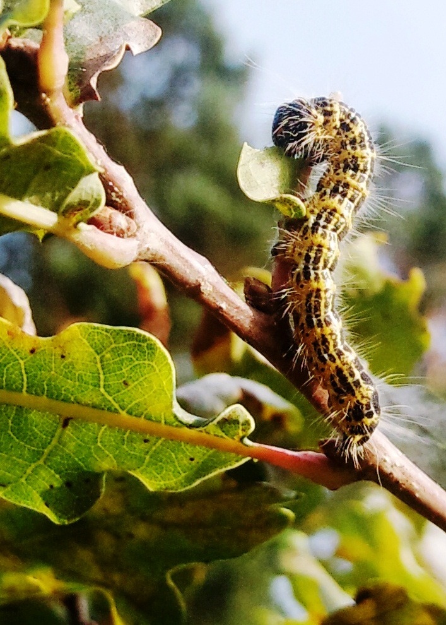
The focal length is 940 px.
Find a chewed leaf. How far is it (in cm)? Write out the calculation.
Location: (270, 178)
Endpoints: (241, 148), (305, 214)
Size in pixels = √((305 − 241)² + (214 − 148)²) = 92 px
Actual size ≈ 1.1 cm
Depth = focal length × actual size / size in pixels = 940 × 1.1 / 92 = 11.2 cm
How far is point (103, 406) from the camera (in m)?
0.11
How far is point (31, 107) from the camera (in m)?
0.10
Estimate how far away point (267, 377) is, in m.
0.16
